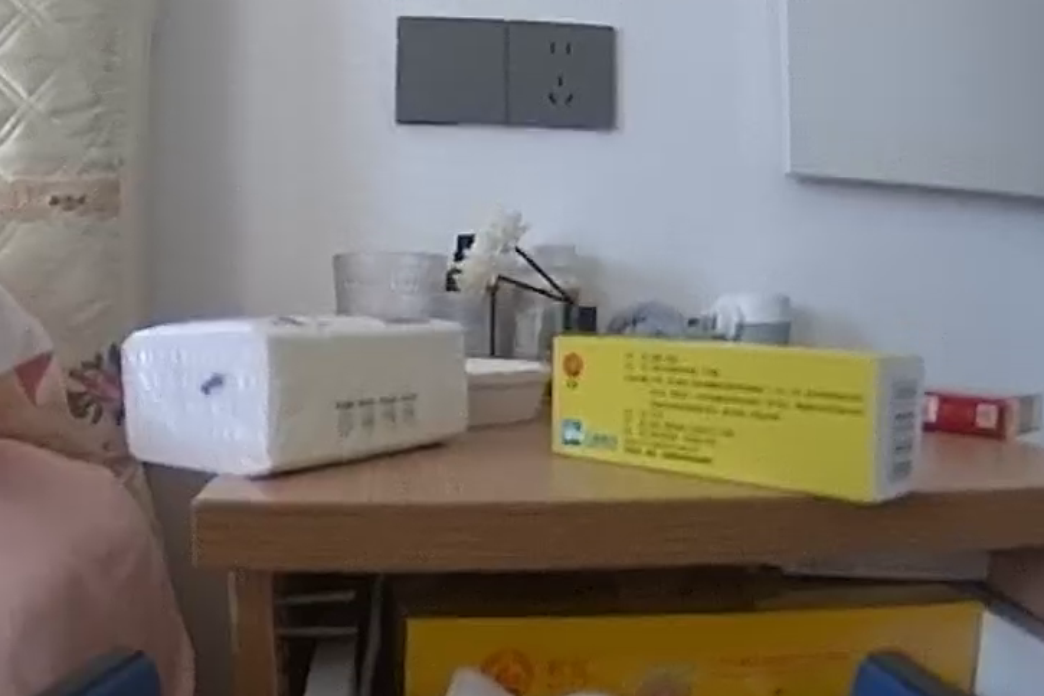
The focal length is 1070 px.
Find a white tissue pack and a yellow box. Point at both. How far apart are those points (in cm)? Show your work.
White tissue pack: pixel (295, 395), depth ≈ 40.9 cm
Yellow box: pixel (670, 647), depth ≈ 43.8 cm
Offset in the image plane ≈ 18.4 cm
Depth offset = 43.8 − 40.9 = 2.9 cm
Total distance = √(offset in the image plane² + depth offset²) = √(18.4² + 2.9²) = 18.6 cm
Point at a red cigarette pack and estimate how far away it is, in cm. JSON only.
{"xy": [982, 409], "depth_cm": 54.9}
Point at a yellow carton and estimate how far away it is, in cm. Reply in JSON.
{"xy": [735, 414], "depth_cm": 40.8}
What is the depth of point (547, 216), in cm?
83.2
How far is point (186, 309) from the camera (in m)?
0.792
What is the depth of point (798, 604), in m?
0.459
